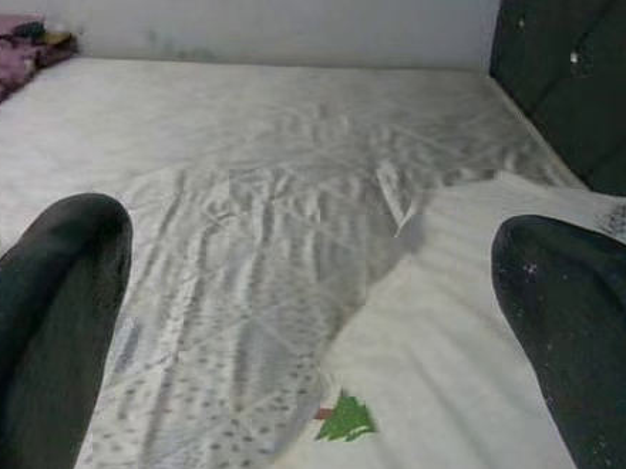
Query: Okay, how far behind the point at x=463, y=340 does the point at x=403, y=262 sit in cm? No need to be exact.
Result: 12
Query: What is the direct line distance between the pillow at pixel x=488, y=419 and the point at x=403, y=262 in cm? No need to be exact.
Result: 20
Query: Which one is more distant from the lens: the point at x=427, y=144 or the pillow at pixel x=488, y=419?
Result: point at x=427, y=144
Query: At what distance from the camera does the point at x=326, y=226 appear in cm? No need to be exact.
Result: 85
